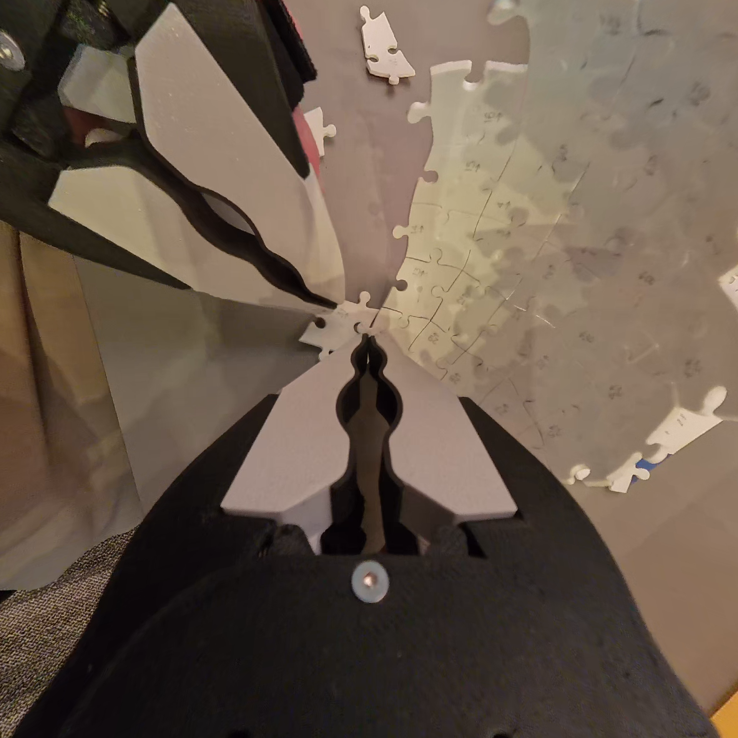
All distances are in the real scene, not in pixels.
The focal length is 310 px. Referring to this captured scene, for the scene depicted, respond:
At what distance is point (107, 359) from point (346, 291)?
115 mm

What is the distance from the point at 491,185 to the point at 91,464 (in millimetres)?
244

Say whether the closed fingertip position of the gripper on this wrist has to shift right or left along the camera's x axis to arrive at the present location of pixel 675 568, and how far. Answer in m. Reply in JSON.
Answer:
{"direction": "right", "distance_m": 0.160}

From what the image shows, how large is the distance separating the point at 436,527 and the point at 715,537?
20.7cm

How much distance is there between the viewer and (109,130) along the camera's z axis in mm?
95

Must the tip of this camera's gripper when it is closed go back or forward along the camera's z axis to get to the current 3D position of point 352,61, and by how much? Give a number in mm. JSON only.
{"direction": "forward", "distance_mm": 22}

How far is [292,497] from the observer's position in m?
0.07

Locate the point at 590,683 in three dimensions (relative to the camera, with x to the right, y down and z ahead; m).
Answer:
(0.029, 0.041, 0.040)

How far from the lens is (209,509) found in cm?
6.4

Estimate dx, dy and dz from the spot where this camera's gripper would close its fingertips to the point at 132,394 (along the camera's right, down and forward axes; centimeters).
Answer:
(-10.8, 2.6, -1.3)

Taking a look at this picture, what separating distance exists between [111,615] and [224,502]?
0.87 inches

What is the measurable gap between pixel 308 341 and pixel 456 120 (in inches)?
4.03

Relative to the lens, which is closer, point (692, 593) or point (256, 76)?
point (256, 76)

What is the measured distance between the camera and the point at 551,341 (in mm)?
120

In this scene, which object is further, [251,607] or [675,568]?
[675,568]

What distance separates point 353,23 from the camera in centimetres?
17.8

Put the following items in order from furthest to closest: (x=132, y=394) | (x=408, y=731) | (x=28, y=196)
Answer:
(x=132, y=394), (x=28, y=196), (x=408, y=731)

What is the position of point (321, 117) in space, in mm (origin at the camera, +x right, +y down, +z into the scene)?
(-26, -134, 166)

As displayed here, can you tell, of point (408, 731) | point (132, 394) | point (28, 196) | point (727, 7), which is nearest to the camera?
point (408, 731)

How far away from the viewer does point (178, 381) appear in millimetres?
143

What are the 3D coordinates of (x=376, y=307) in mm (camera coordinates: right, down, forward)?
(4, -32, 160)

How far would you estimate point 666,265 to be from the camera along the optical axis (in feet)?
0.28

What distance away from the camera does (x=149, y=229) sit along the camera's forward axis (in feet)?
0.31

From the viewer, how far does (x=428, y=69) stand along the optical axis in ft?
0.59

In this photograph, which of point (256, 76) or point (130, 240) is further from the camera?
point (130, 240)

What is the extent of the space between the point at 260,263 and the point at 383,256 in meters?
0.07

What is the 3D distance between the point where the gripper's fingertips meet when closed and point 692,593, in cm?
21.4
